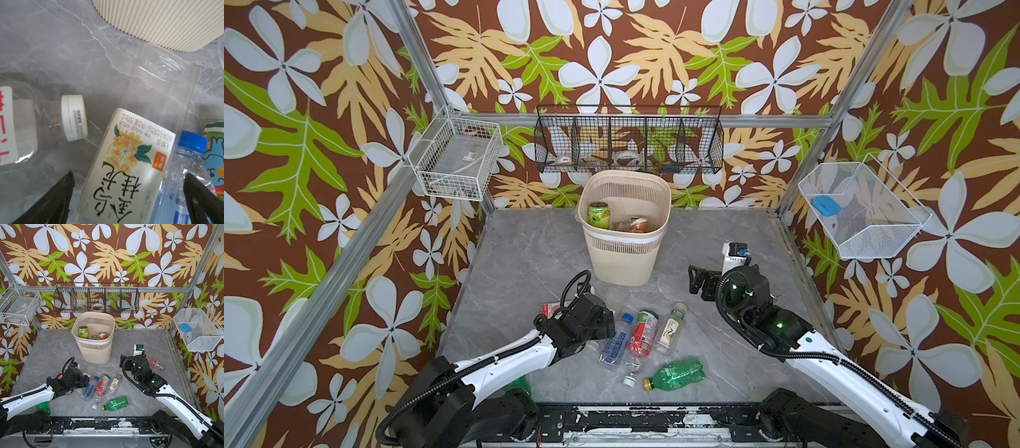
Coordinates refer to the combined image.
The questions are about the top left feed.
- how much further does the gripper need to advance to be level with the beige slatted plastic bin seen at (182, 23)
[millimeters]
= 107
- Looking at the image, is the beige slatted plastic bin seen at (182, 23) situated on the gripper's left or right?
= right
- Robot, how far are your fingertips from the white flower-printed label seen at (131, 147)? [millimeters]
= 23
